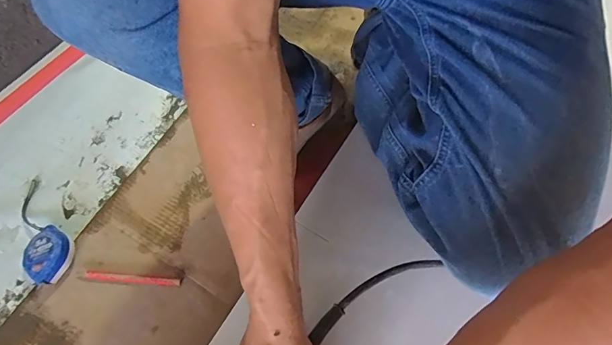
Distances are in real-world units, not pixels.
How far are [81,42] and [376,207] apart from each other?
1.871 feet

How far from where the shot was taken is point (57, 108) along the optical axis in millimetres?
688

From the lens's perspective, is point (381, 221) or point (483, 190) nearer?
point (483, 190)

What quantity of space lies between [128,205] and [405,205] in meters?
0.420

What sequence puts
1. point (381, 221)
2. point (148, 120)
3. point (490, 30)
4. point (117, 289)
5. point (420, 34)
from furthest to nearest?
point (381, 221)
point (148, 120)
point (117, 289)
point (420, 34)
point (490, 30)

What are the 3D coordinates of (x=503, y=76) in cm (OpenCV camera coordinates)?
(16.0, -7.9, 34.2)

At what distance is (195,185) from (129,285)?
0.550 ft

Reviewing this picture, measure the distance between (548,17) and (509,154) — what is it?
0.125m

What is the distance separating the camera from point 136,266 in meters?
0.552

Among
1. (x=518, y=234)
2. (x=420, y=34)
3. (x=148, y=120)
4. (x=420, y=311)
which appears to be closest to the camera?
(x=518, y=234)

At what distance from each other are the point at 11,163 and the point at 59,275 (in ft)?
0.769

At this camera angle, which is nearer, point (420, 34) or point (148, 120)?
point (420, 34)

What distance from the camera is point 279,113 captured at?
0.300m

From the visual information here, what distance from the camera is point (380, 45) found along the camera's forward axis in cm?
51.9

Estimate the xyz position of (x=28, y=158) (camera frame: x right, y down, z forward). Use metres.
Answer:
(-0.456, -0.022, 0.637)

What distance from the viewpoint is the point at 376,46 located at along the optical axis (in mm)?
522

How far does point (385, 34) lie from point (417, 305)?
334mm

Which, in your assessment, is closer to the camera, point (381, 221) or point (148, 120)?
point (148, 120)

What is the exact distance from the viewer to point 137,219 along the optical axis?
58.8 cm

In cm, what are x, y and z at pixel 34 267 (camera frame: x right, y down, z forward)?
(-35.8, 12.6, 51.6)

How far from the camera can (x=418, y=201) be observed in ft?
1.228

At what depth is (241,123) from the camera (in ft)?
0.941

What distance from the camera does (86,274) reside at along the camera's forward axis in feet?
1.765
